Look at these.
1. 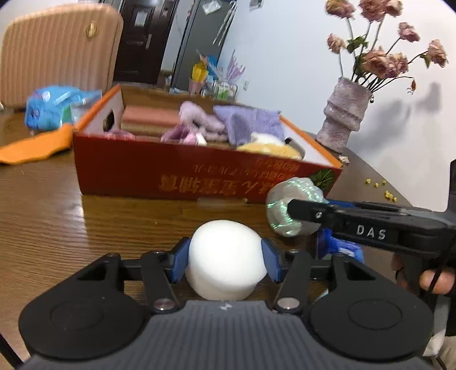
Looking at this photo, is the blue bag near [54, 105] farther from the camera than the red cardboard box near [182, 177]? Yes
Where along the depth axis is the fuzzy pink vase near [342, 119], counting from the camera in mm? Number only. 550
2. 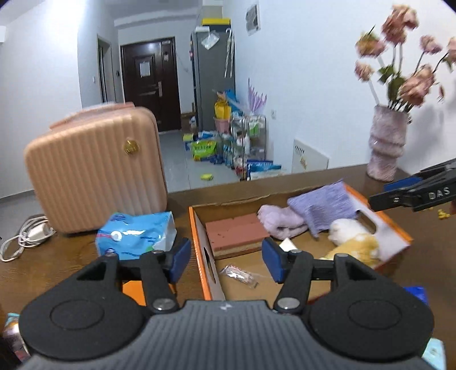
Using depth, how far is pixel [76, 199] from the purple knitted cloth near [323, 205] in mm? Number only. 488
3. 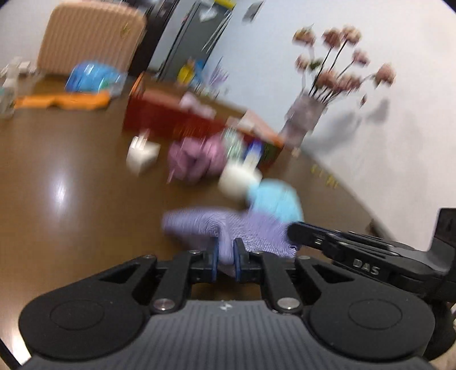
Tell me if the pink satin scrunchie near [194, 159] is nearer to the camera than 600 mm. Yes
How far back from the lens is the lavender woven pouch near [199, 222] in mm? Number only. 159
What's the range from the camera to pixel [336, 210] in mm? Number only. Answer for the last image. 483
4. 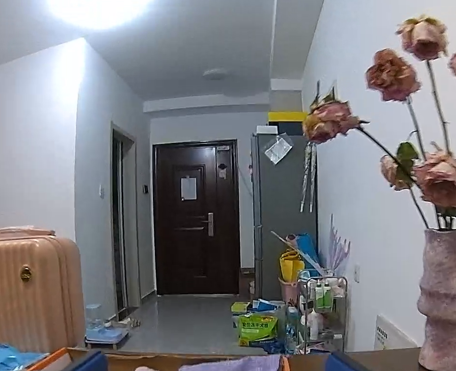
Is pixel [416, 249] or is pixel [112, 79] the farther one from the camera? pixel [112, 79]
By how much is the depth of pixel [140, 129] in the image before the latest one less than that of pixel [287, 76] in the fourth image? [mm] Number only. 3350
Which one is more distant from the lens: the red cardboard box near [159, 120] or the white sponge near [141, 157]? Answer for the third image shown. red cardboard box
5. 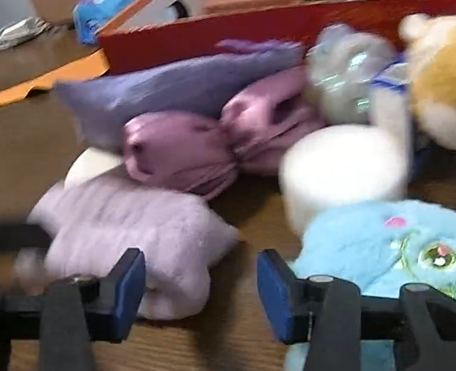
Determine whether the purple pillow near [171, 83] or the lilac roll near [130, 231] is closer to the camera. lilac roll
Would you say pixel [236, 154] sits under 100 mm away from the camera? No
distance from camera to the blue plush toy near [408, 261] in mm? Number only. 138
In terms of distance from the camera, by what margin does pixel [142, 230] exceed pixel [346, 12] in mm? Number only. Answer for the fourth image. 2661
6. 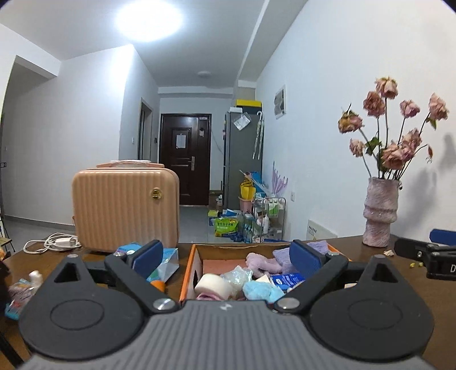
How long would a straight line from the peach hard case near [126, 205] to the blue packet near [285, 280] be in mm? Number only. 407
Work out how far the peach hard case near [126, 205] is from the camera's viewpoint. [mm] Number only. 486
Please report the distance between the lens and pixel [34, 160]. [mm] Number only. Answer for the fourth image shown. 2744
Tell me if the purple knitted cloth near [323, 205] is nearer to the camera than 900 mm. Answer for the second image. Yes
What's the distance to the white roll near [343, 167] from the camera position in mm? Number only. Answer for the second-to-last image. 190
